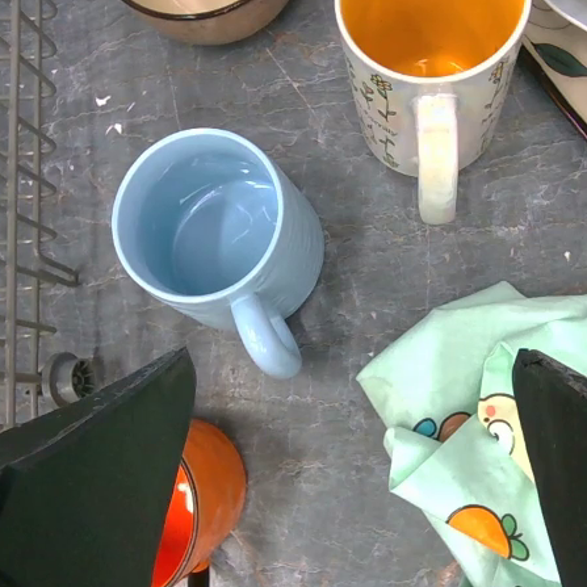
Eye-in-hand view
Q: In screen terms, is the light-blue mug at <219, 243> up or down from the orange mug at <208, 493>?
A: up
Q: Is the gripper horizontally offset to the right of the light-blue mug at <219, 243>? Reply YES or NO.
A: YES
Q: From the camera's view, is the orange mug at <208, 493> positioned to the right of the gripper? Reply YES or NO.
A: NO
